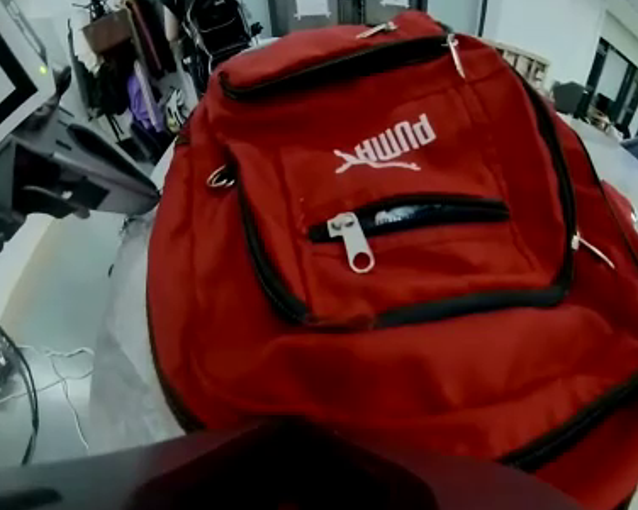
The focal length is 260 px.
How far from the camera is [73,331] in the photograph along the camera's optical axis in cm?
95.2

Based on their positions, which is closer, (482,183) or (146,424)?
(146,424)

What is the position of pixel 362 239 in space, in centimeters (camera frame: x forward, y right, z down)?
(14.2, 2.4, -0.9)

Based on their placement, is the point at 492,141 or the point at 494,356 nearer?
the point at 494,356

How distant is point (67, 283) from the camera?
1167 mm

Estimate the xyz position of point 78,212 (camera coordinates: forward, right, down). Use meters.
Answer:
(0.149, -0.181, -0.039)

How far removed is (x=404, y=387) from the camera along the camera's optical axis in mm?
87

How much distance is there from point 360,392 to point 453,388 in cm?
3.7

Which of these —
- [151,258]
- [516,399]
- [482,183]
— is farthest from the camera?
[482,183]

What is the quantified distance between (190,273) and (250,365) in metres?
0.072

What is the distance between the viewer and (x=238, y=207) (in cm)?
16.7

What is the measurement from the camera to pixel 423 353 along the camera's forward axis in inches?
3.53

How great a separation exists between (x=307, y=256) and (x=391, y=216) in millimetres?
53

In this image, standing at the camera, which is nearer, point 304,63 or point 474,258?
point 474,258

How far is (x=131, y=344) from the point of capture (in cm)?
12.2

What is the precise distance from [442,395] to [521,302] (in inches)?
3.02

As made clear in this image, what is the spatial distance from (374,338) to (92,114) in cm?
285.9

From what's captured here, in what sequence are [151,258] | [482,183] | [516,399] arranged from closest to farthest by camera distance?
[516,399] → [151,258] → [482,183]

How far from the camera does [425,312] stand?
11.4cm

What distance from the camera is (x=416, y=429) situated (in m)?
0.079

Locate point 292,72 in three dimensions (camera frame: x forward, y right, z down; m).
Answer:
(0.175, -0.016, -0.138)

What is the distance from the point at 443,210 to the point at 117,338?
212 mm

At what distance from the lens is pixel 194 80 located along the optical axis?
1.911 metres
